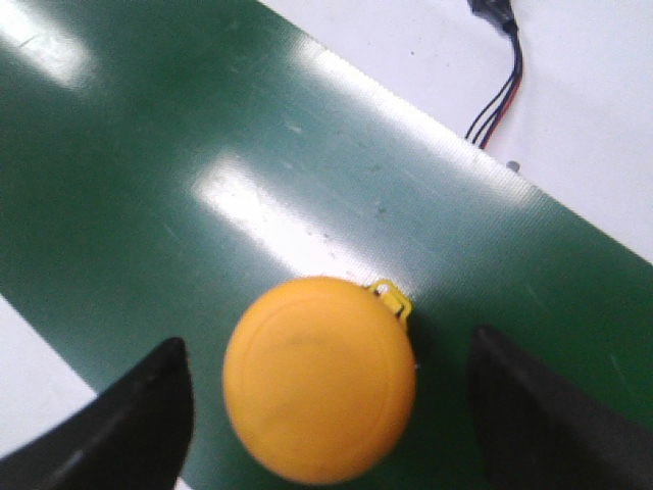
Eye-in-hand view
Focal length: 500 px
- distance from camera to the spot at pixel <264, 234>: 17.6 centimeters.
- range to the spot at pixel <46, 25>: 20.1 centimeters.
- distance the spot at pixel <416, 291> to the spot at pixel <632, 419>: 7.2 centimeters.
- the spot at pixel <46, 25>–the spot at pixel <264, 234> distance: 12.6 centimeters.
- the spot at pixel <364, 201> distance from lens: 17.2 centimeters.
